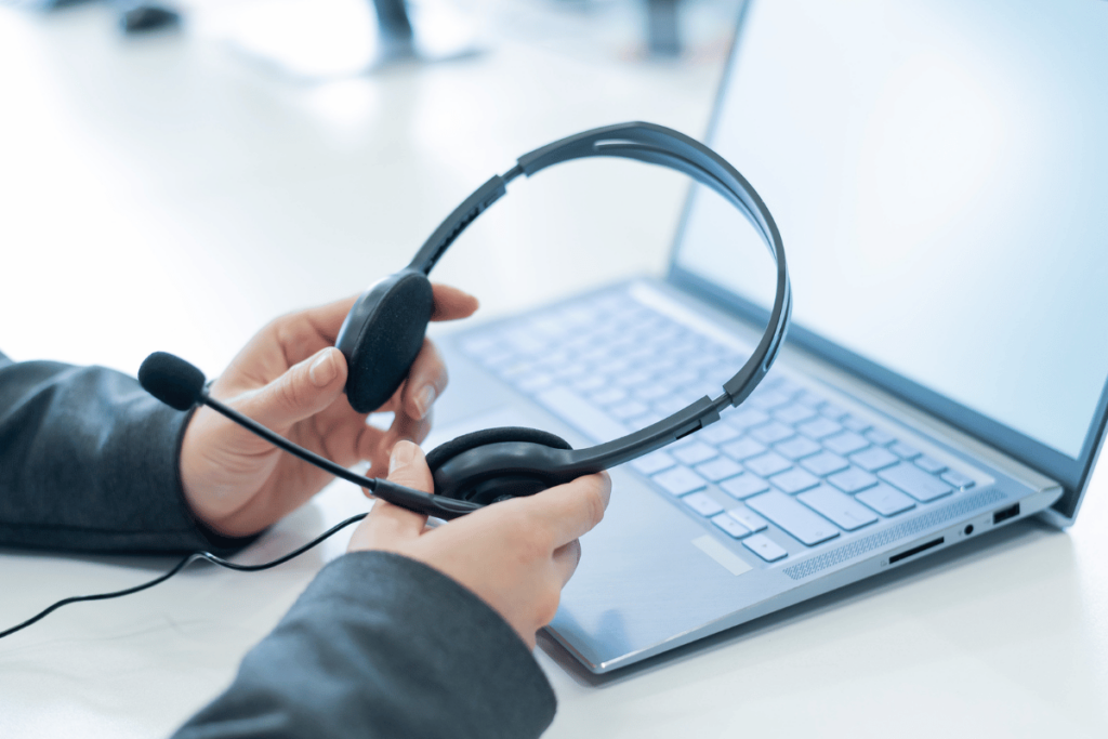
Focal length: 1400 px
Input: what is distance of pixel (981, 621) to the camera
In inches, please. No need to be exact.
Output: Approx. 22 in
Input: What's the as-the-crow-flies distance from the headset headband at (697, 170) to the ear cup at (491, 439)? In inches, please. No need to be exact.
Output: Approx. 6 in
Input: For the headset headband and the microphone foam windscreen, whose distance to the camera is larger?
Output: The headset headband
